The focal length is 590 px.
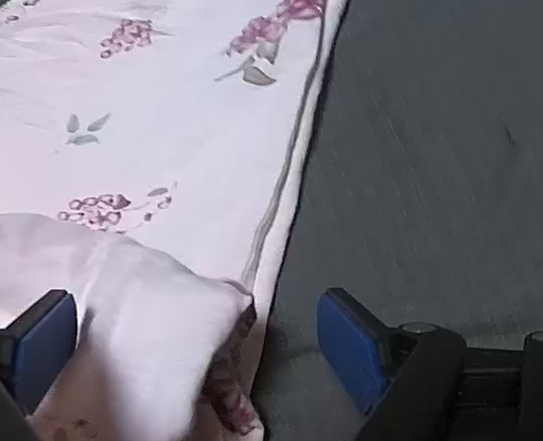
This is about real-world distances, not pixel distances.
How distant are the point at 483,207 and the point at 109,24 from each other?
0.197 m

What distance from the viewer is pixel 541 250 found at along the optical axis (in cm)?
16.0

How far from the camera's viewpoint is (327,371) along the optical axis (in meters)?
0.169

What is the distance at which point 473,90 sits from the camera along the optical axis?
19.2 cm

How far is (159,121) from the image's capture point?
233 millimetres

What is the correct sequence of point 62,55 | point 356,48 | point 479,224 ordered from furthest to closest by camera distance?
point 62,55 > point 356,48 > point 479,224

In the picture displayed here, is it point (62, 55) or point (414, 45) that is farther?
point (62, 55)

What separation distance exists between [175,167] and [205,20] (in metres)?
0.077

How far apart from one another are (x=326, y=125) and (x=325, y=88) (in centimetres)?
1.7

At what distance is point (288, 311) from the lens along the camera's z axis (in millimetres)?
182

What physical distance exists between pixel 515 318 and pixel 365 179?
0.069 m

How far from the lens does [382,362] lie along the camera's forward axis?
100 millimetres

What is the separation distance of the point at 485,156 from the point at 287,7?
104 mm

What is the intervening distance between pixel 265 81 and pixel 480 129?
83mm

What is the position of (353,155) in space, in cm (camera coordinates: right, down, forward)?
(2.8, -2.2, 19.9)

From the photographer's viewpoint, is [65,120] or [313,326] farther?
[65,120]

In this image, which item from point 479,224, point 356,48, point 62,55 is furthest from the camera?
point 62,55

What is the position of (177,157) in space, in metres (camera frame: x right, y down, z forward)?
(-0.036, -0.024, 0.221)

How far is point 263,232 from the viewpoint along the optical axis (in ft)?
0.642

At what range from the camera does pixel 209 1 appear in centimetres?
25.6

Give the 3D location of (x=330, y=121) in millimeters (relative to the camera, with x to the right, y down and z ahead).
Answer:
(22, -35, 208)

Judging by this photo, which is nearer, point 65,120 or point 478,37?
point 478,37

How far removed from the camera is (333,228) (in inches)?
7.46
